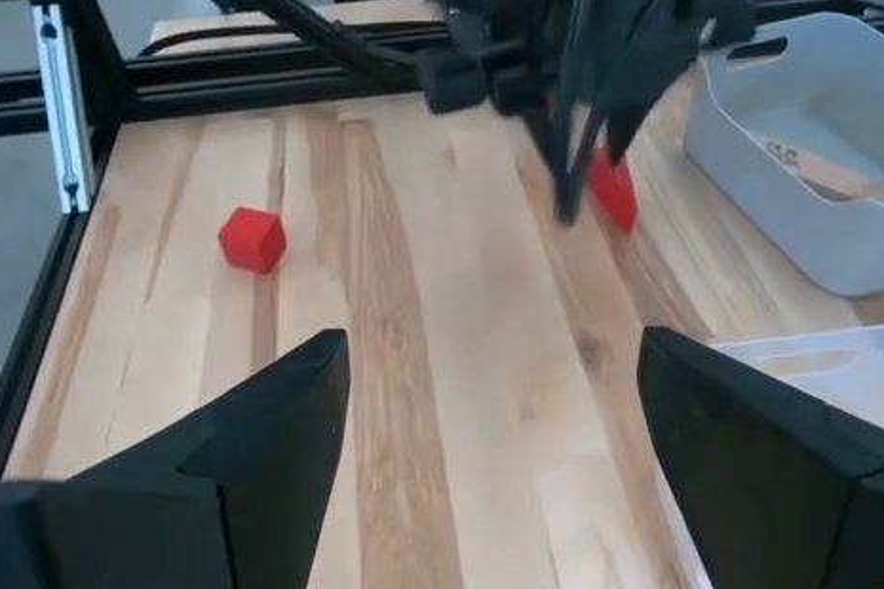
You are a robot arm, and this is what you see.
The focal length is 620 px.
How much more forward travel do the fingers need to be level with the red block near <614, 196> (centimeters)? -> About 31.6 centimeters.
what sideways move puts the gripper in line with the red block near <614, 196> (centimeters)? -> Right 11.1 centimeters.
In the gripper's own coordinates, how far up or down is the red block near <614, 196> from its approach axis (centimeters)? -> Down 5.9 centimeters.
